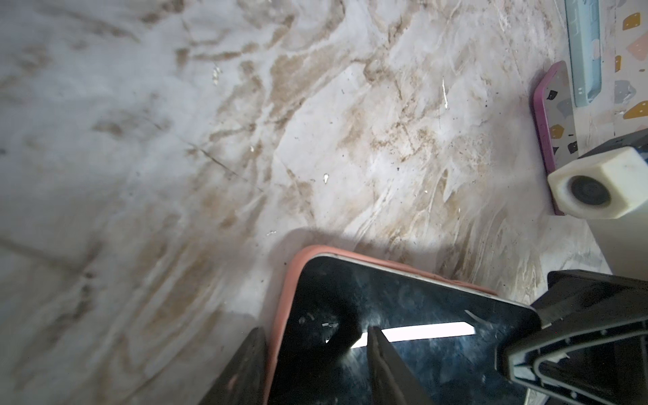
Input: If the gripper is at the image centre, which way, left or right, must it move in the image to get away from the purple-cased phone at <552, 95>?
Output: left
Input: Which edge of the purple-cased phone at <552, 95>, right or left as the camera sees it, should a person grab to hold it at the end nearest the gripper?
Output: left
